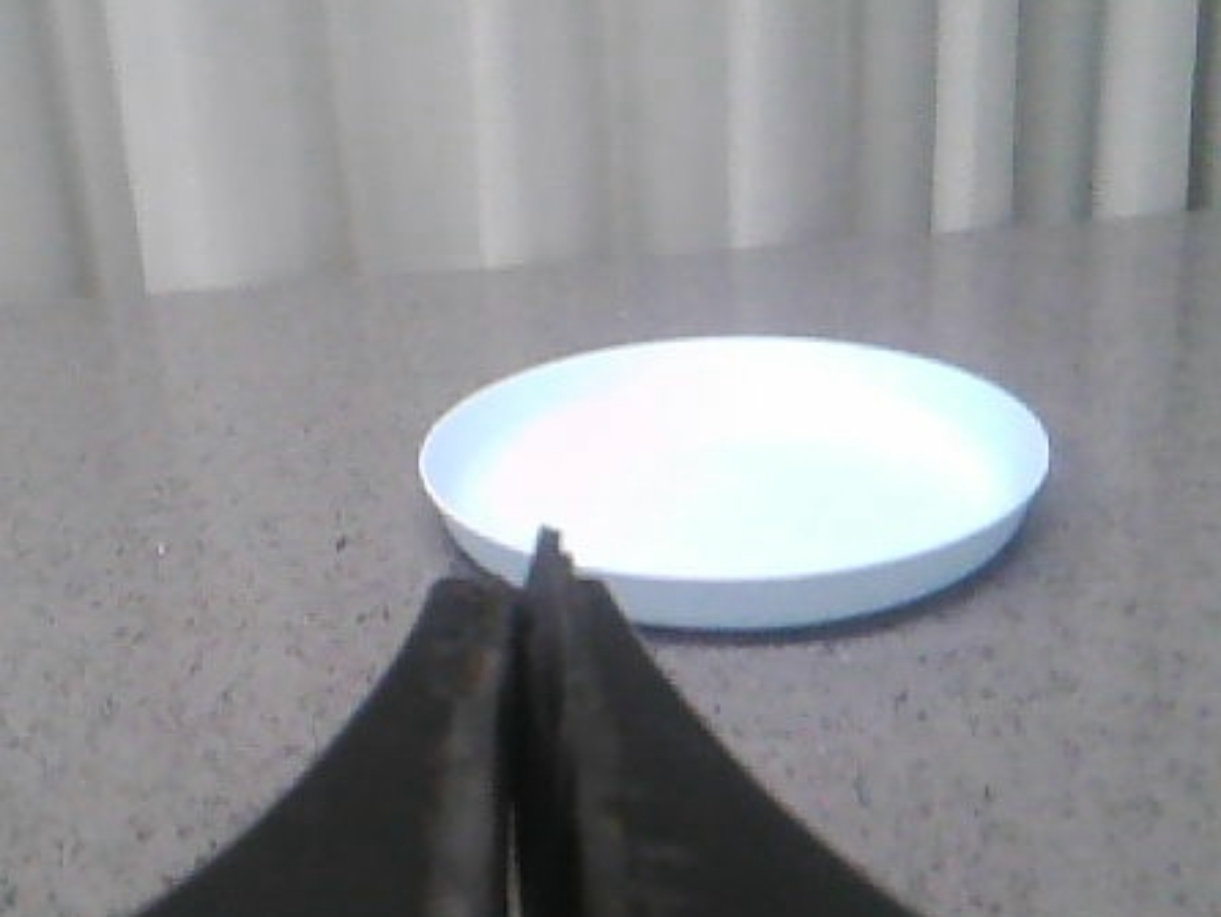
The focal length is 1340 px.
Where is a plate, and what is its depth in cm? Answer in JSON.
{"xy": [751, 483], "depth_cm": 42.4}
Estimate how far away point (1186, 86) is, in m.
0.706
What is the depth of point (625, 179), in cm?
72.2
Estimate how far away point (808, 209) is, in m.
0.721
